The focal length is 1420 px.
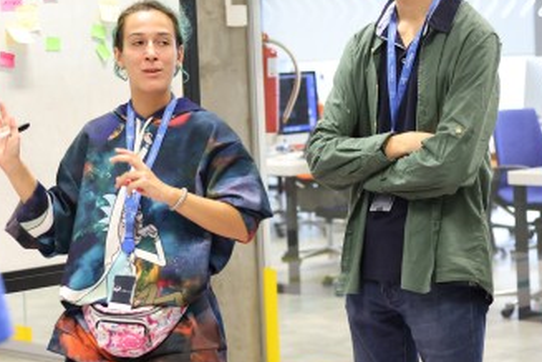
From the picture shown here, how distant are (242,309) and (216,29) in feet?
3.84

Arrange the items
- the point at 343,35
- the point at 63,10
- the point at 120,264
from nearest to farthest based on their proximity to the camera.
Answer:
the point at 120,264 < the point at 63,10 < the point at 343,35

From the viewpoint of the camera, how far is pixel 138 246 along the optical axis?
3.10 metres

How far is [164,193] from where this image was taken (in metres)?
2.97

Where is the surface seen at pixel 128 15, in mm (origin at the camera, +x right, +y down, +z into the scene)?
(-326, -377, 3229)

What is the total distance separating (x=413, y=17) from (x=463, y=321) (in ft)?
2.34

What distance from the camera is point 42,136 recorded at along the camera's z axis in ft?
13.3

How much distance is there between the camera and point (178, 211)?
304cm

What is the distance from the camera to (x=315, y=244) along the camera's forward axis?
6244 mm

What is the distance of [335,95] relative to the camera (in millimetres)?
3453

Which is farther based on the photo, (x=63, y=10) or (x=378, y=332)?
(x=63, y=10)

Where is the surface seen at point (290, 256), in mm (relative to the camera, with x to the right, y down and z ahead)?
(85, 327, 6239)

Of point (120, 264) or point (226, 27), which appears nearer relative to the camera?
point (120, 264)

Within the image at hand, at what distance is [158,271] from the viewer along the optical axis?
122 inches

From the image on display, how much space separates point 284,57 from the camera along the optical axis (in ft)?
19.6

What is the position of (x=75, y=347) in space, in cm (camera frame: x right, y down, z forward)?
(-42, 36, 308)

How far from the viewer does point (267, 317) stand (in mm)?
6021

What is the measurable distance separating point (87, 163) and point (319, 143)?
568 millimetres

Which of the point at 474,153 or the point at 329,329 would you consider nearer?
the point at 474,153

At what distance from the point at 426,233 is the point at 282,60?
9.28ft

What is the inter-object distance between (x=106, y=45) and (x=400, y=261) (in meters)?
1.33

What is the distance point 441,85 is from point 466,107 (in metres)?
0.10

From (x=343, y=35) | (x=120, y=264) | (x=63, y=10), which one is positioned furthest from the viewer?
(x=343, y=35)
